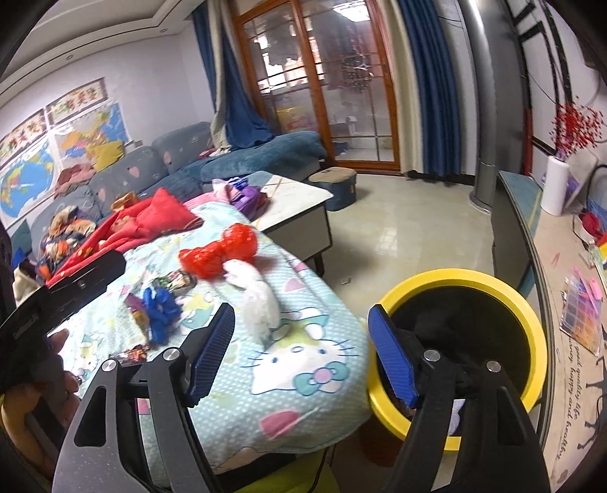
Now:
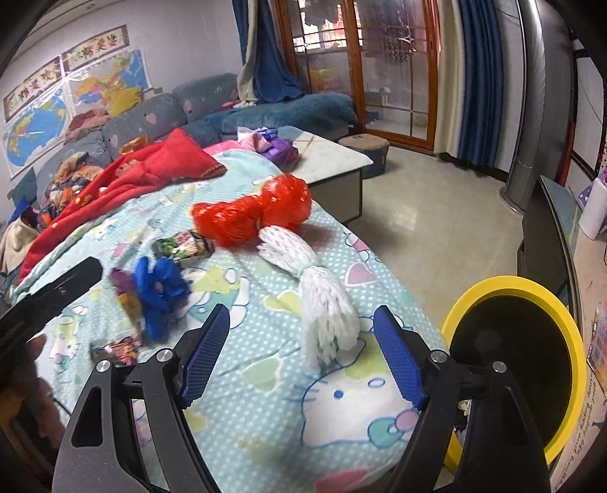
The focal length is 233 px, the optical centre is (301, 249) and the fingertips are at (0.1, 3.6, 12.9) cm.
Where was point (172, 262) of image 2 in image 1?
[168, 292]
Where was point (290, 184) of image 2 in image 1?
[239, 230]
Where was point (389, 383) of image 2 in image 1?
[306, 349]
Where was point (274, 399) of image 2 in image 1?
[234, 368]
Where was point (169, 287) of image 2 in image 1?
[167, 308]
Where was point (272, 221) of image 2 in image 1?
[232, 256]
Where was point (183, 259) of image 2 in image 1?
[175, 290]
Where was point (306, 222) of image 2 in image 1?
[258, 255]
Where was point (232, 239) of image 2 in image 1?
[208, 273]
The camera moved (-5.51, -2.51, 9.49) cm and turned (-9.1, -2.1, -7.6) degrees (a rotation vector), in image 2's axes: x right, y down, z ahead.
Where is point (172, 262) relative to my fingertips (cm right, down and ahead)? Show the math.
In image 1: (168, 292)
Lens distortion: too large to triangulate
Depth by eye ≈ 21.3 cm
Right of the camera ≈ -13.2 cm
Down from the camera ≈ 1.4 cm
Offset = (right, down, depth) - fingertips = (-13.2, 1.4, 21.3) - (0.1, 3.6, 12.9) = (-13.3, -2.2, 8.4) cm
Between the fingers? no
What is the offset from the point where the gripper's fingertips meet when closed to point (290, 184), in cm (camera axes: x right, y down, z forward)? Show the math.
In image 1: (239, 230)
Lens distortion: small
Without the rotation = (239, 230) rotated by (9.1, 2.1, 7.6) degrees = (252, 185)
Parallax in x = 252 - 290 = -38 px
Pixels from centre = 252 - 301 = -49 px
Depth = (focal length × move right - pixels from centre × move ahead) / parallax = (233 × (-5.51) - (-49) × 9.49) / (-38) = (-1283.83 - (-465.01)) / (-38) = -818.82 / (-38) = 21.5 cm
Right of the camera ≈ -1.1 cm
Down from the camera ≈ -6.1 cm
Offset = (right, down, depth) - fingertips = (-1.1, -6.1, 21.5) - (0.1, 3.6, 12.9) = (-1.2, -9.7, 8.6) cm
Between the fingers? no
